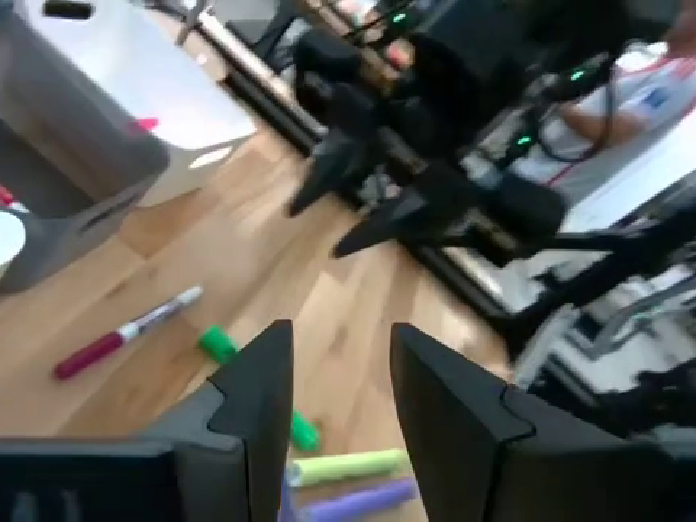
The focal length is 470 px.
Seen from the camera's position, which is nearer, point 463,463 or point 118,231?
point 463,463

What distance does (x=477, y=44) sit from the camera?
0.790ft

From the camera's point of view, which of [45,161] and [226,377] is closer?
[226,377]

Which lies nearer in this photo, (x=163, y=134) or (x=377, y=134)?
(x=377, y=134)

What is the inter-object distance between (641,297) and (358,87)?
3053 millimetres

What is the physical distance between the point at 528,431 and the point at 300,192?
0.226 m

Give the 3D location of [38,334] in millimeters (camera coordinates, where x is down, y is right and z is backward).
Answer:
(46, -195, -277)

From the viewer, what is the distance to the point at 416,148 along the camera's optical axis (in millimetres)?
289

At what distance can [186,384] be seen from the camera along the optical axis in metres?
0.328

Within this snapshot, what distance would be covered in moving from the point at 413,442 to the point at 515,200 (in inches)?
9.10

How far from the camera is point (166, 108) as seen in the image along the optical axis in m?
0.487

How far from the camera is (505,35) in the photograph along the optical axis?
241 mm

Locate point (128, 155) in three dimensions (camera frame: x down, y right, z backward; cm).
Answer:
(-8.2, -17.1, -35.0)

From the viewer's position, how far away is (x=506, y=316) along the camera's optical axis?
0.773m

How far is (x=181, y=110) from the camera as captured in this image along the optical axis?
48.0 cm

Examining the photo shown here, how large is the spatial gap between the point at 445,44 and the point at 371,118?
61 mm

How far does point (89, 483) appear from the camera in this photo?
0.108ft

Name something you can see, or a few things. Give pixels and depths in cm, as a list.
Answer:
- slim magenta pen (123, 337): 30.7 cm
